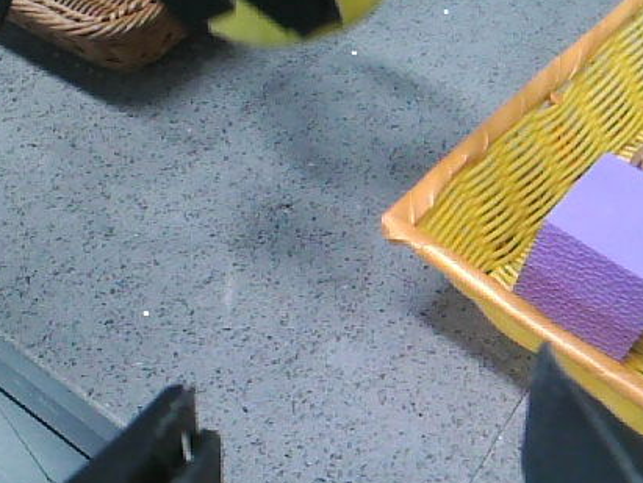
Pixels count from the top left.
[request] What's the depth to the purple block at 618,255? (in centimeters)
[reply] 32.1
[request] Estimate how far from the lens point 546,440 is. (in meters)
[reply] 0.102
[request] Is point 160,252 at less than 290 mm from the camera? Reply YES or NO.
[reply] NO
